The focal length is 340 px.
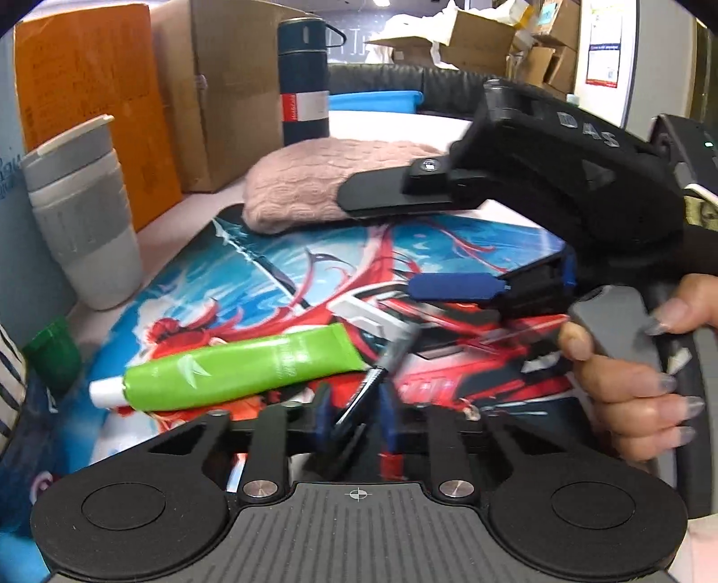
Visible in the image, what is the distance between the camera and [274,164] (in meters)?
0.31

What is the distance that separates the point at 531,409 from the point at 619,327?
7.1 cm

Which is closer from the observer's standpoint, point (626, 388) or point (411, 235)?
point (626, 388)

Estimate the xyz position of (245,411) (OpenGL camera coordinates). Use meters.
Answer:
(-0.058, -0.051, -0.157)

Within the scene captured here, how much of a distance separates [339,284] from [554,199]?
0.549ft

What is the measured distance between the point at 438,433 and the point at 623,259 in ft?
0.32

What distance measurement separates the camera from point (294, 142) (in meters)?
0.39

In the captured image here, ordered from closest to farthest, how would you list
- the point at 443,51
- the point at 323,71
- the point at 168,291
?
the point at 168,291
the point at 323,71
the point at 443,51

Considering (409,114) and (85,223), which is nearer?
(85,223)

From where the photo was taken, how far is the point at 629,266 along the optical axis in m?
0.10

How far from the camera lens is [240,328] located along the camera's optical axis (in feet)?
0.66

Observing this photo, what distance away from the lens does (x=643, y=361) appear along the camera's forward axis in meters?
0.10

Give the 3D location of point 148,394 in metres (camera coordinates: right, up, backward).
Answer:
(-0.108, -0.043, -0.142)

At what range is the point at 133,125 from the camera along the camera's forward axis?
0.27m

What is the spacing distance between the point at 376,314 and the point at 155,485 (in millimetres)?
171

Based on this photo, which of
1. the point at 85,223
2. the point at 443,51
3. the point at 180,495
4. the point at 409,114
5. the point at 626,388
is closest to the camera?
the point at 180,495

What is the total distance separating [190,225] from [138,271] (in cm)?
10.2

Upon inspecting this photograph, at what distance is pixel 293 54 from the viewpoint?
0.31 m

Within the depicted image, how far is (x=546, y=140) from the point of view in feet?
0.22

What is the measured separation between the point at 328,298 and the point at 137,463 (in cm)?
17.2

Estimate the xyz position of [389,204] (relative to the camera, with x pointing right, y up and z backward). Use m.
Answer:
(0.010, 0.035, -0.106)

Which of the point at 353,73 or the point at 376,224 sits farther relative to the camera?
the point at 353,73

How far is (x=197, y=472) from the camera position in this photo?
6.2cm
